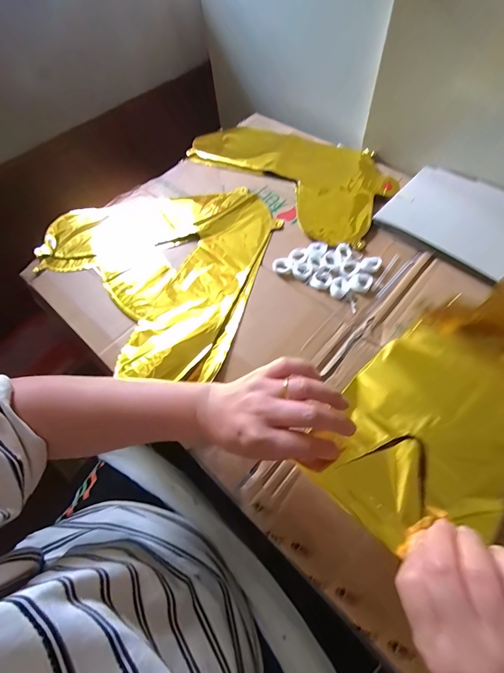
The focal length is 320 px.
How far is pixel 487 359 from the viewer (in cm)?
30.0

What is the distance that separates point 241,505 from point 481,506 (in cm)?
21.2

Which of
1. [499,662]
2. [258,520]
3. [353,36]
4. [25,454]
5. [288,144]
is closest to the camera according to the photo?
[499,662]

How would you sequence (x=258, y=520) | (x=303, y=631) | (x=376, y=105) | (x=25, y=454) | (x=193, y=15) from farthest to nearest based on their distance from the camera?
(x=193, y=15), (x=376, y=105), (x=303, y=631), (x=258, y=520), (x=25, y=454)

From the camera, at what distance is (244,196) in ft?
1.805

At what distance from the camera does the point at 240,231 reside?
0.509 meters

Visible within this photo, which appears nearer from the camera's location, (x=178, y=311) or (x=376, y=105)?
(x=178, y=311)

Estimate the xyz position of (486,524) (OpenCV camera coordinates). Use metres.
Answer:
(0.179, 0.144, 0.242)

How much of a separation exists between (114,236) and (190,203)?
13.9cm

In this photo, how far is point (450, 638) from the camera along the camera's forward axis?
18.4 cm

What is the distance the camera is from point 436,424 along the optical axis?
0.282 m

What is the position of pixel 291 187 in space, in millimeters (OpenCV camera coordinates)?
(71, -267, 566)

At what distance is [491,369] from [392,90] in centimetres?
48.5

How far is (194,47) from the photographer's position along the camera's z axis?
98.4 centimetres

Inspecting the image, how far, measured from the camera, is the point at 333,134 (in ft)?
4.637

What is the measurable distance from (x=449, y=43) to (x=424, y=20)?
0.051 meters

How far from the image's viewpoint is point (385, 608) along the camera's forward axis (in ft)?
0.916

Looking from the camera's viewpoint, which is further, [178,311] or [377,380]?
[178,311]

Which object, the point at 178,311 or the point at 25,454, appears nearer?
the point at 25,454

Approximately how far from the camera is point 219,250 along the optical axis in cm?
48.9

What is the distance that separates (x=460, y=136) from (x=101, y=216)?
2.067ft

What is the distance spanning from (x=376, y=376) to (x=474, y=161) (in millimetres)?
469

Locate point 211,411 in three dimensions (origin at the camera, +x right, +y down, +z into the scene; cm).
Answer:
(-3.7, 6.9, 29.0)
